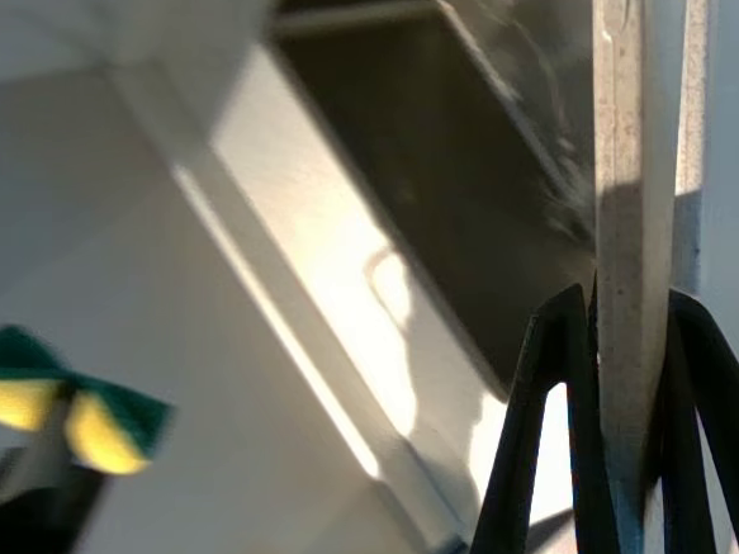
camera to point (176,228) distance pls
Answer in mm. A rough figure will do. Answer: ~943 millimetres
Give me the range from the camera to point (294,364). Answer in mm. A rough figure will do. Answer: ~921 millimetres
What's the depth of point (290,380) in this frame, in mm? A rough figure will do. Answer: ~908 millimetres
What's the distance to point (578,204) from the camera position, in mm? A rough figure will do. Answer: ~827 millimetres
What's the distance from my viewpoint to point (28,38), in mm? A rough figure will do. Answer: ~893 millimetres
How far is point (127,358) from me, looking through this camera, in mm? A rough figure will do. Answer: ~842 millimetres
Now find how far point (558,71) is from point (294,364). Answer in mm. A rough figure will do. Answer: ~416 millimetres
